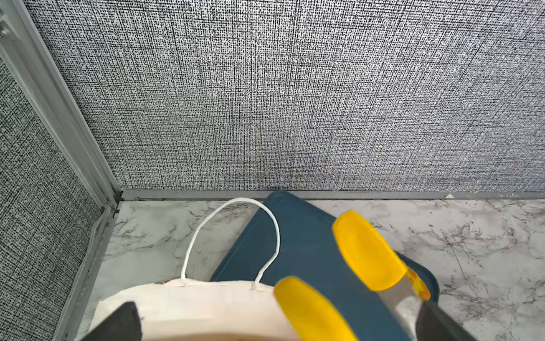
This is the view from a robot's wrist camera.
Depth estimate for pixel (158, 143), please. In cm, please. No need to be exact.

56 centimetres

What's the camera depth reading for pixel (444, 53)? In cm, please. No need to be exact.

46 centimetres

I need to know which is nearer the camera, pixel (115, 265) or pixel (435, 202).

Pixel (115, 265)

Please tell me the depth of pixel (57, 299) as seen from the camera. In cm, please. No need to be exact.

51 centimetres

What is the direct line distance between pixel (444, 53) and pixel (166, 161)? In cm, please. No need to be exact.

55 centimetres

